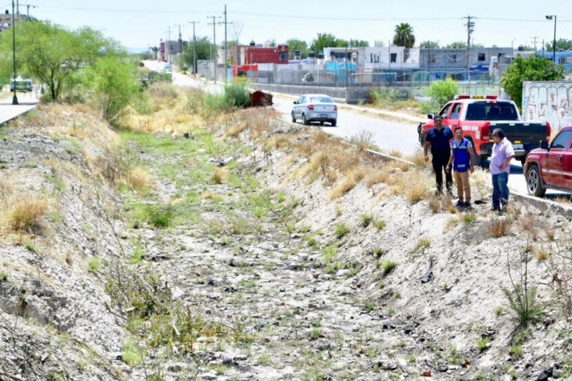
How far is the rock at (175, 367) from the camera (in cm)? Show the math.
Edge pixels: (167, 367), (187, 366)
Physical span ≈ 27.3 cm
Span in the image = √((187 - 167)² + (367 - 366)²) = 20 px
Focal length ≈ 790 px
Distance from the camera = focal length × physical span / span in the image = 790 × 27.3 / 20 = 1078.3 cm
